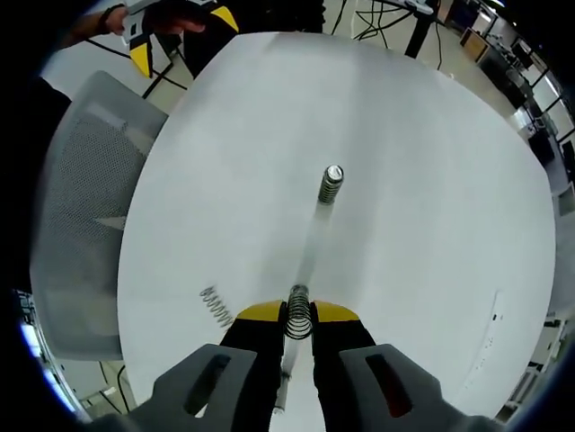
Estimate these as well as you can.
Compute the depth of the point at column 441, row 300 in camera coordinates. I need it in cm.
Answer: 15.8 centimeters
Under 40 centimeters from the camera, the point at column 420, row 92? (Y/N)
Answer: Y
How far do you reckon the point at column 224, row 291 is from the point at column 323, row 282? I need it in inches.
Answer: 3.9 inches
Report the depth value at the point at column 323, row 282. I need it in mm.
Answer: 170 millimeters
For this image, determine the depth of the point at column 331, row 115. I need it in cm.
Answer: 20.4 centimeters
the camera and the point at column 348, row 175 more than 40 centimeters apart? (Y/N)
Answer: N
